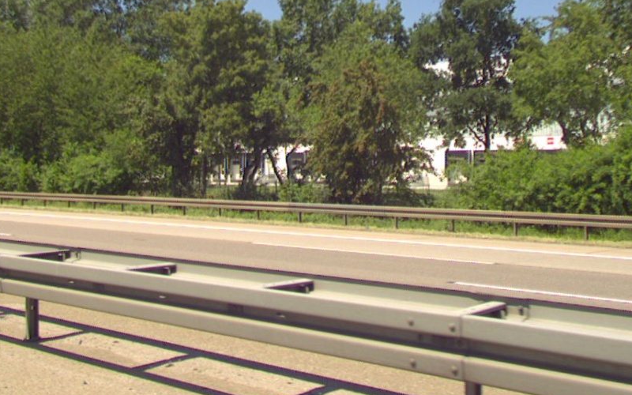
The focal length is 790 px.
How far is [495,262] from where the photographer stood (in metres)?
15.7

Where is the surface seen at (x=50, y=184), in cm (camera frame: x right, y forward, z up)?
(-1442, 4194, 69)

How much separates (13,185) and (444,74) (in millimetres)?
24781

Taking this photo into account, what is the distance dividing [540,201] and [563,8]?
49.1 ft

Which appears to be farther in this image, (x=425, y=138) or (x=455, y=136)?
(x=455, y=136)

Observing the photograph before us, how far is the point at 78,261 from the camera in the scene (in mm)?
13271

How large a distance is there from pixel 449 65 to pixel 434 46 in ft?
13.6

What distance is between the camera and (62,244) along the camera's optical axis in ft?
56.7

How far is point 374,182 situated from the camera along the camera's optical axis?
29.6 meters

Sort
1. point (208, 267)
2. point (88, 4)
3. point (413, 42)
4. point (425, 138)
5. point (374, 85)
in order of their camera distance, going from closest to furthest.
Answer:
1. point (208, 267)
2. point (374, 85)
3. point (425, 138)
4. point (413, 42)
5. point (88, 4)

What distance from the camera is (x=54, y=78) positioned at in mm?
45236

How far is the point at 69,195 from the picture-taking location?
135 feet

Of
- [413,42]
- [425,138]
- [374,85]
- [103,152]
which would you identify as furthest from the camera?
[413,42]

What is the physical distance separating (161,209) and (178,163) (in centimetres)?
244

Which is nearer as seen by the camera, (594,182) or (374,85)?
(594,182)

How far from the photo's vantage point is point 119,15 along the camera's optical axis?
5681cm

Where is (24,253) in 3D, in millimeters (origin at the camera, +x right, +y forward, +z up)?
(-5537, 14711, -1026)

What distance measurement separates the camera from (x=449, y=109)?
3960 centimetres

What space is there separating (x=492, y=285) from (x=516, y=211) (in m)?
15.0

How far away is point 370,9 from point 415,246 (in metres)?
28.3

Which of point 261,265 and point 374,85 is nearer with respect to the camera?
point 261,265

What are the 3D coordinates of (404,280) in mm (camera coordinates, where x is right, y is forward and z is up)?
(1296, 11942, -1187)

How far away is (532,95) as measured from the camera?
40764 mm
